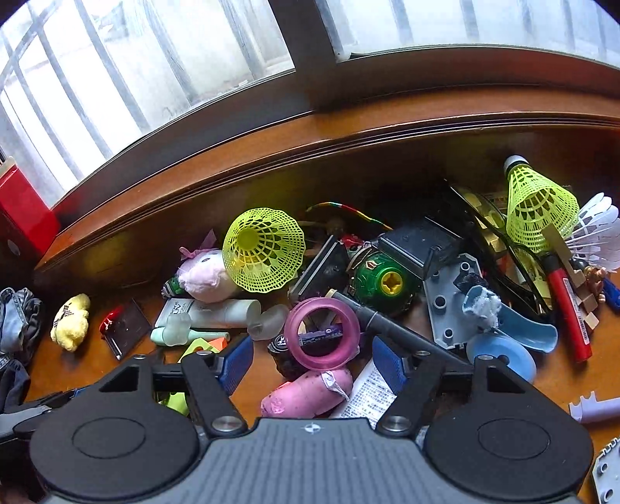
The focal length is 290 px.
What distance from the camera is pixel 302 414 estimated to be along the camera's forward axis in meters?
0.153

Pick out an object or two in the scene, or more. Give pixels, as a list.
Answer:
- pink ring (321,333)

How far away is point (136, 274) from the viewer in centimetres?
32.6

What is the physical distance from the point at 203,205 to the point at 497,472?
0.275 meters

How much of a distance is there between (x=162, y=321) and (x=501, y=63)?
18.37 inches

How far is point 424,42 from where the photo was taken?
307mm

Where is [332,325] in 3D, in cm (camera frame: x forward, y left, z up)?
(19.2, -1.3, -3.7)

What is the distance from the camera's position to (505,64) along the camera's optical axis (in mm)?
206

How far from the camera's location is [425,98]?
0.231 meters

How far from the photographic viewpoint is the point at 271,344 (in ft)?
0.599

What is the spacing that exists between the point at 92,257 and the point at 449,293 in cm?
41.3

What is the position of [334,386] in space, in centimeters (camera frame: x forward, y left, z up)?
(15.7, -1.3, -6.7)

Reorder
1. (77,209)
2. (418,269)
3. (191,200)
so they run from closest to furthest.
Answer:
(418,269) → (191,200) → (77,209)

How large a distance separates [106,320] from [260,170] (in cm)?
24.8

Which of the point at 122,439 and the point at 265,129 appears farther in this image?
the point at 265,129

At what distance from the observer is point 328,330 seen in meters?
0.188

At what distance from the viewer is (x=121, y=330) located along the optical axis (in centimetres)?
27.7

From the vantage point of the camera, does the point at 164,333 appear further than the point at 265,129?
No
